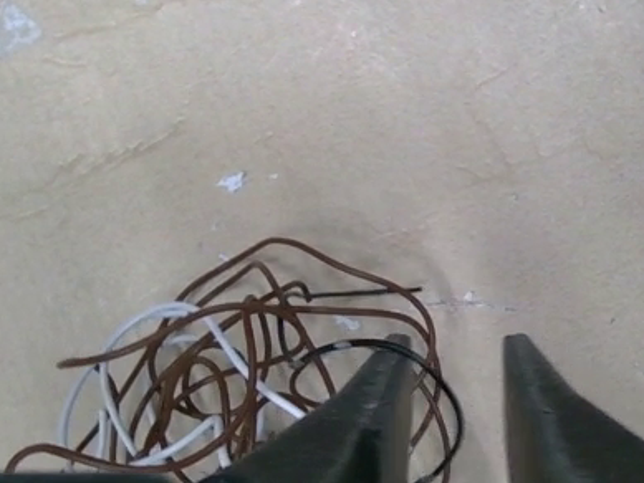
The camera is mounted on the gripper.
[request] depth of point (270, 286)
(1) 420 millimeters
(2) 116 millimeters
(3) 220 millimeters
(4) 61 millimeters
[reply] 3
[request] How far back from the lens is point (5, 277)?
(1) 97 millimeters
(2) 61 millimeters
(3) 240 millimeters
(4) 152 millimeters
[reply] 3
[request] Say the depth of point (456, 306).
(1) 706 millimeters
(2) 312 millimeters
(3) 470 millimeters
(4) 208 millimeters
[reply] 4
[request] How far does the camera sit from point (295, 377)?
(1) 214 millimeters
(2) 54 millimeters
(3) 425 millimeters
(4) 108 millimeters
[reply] 1
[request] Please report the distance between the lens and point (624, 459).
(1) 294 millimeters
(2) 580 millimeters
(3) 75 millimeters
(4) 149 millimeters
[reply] 3
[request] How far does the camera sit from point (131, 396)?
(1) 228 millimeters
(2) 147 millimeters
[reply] 1
